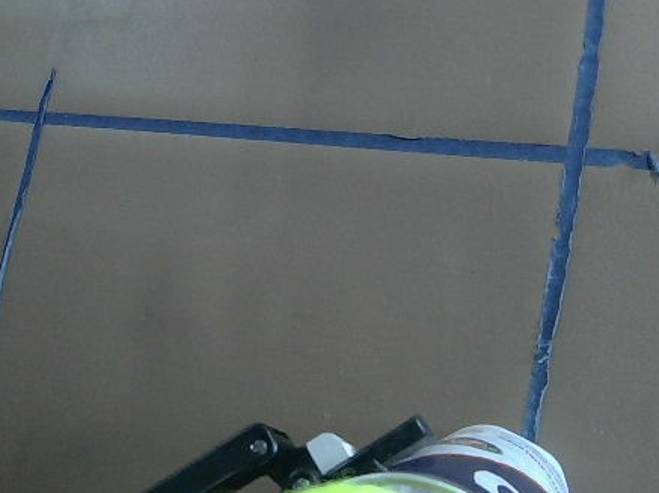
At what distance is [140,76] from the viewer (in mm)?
518

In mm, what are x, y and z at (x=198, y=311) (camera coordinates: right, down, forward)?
(-88, 44, 464)

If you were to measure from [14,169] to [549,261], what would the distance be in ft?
1.358

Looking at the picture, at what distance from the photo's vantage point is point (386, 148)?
436mm

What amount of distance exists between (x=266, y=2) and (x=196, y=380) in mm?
266

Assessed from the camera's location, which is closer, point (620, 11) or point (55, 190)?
point (620, 11)

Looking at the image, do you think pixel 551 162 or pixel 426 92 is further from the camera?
pixel 426 92

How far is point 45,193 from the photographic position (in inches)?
20.99

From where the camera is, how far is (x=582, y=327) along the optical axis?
1.235ft

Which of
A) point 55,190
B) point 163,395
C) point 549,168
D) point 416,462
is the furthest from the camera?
point 55,190

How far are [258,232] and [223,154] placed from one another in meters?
0.064

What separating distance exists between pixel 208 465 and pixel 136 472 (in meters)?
0.253

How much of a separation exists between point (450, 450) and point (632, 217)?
0.733 ft

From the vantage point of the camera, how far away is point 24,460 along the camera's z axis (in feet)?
1.625

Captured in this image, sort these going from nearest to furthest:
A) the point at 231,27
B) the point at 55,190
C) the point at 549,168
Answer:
1. the point at 549,168
2. the point at 231,27
3. the point at 55,190

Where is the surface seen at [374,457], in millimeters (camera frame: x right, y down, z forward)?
(14, 67, 223)

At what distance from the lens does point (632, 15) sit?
0.396 metres

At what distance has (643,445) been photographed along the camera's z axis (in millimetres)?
357

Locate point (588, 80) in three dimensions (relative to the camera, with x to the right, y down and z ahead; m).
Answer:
(0.145, -0.093, 0.398)

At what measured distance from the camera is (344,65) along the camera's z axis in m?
0.457

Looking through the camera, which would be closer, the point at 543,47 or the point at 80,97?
the point at 543,47

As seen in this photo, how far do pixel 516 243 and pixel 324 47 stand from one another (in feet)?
0.598

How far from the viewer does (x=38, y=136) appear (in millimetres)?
546
